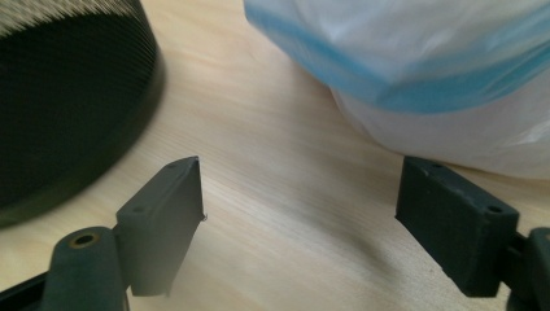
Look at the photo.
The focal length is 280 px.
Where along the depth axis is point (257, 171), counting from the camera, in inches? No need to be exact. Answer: That's 7in.
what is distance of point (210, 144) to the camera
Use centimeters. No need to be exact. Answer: Point (210, 144) sits about 19cm away.
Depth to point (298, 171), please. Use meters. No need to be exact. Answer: That's 0.17m.
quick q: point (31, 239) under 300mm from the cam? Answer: Yes
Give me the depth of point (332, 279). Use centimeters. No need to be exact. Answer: Close to 14cm.
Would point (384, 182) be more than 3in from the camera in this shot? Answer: Yes
